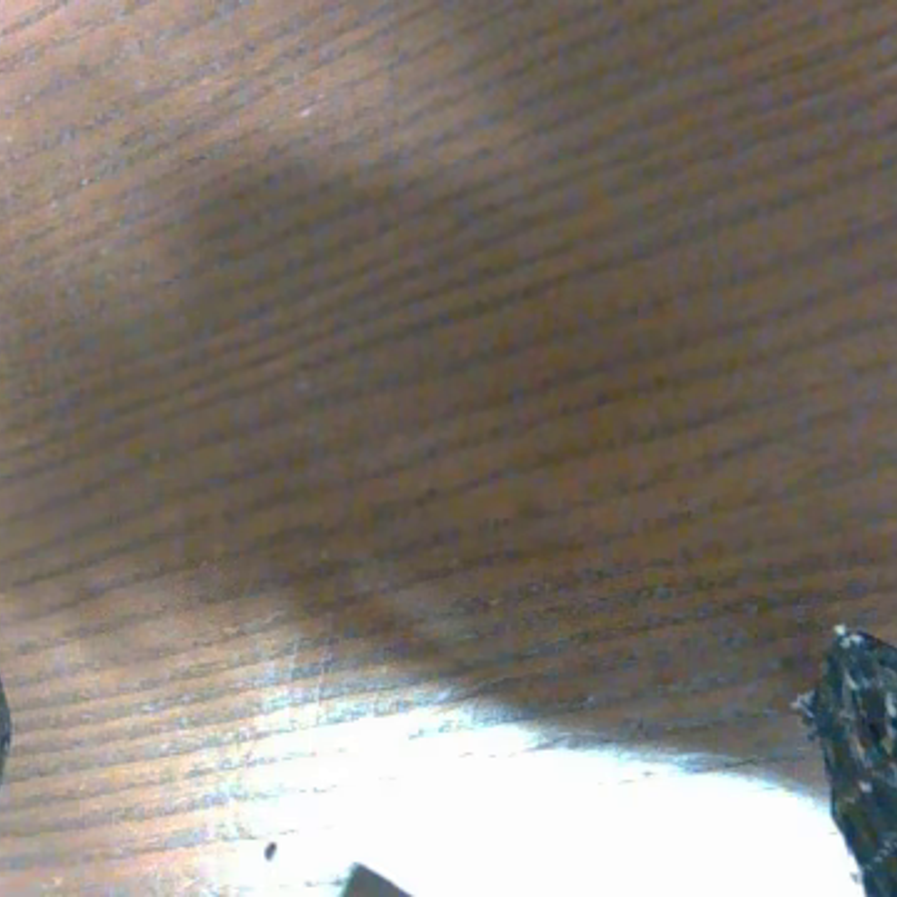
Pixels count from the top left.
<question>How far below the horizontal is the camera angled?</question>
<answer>About 79°.</answer>
